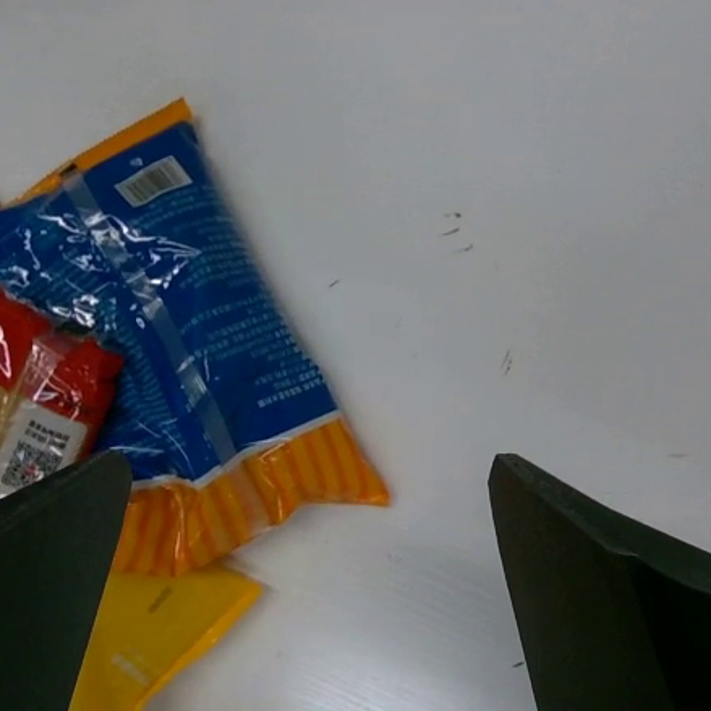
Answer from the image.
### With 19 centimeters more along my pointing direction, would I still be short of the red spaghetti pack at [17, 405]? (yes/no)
No.

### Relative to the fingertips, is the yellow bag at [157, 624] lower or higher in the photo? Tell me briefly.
The yellow bag at [157, 624] is lower in the photo.

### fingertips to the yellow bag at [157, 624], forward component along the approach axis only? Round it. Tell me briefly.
4 centimeters forward.

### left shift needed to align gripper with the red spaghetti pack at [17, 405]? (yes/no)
Yes.

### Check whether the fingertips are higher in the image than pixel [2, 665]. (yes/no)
Yes.

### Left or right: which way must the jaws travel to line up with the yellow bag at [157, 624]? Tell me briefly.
Confirmed: left.

